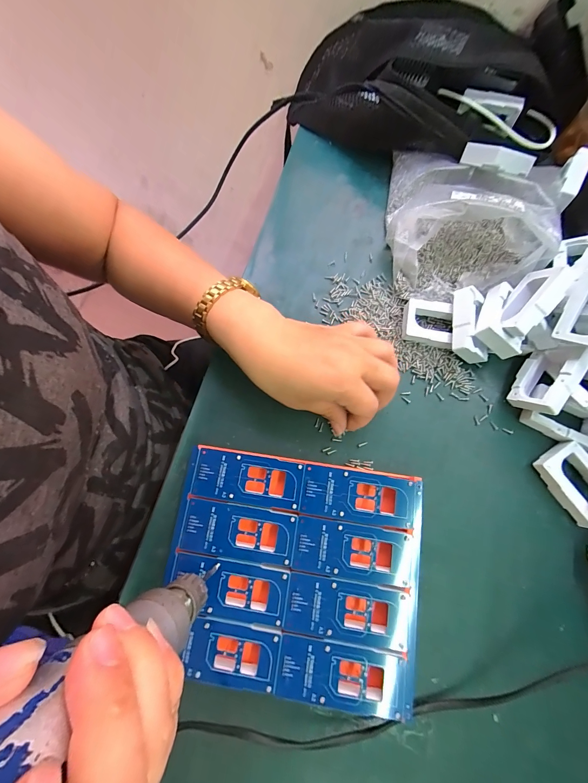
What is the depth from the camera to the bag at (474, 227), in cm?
30.0
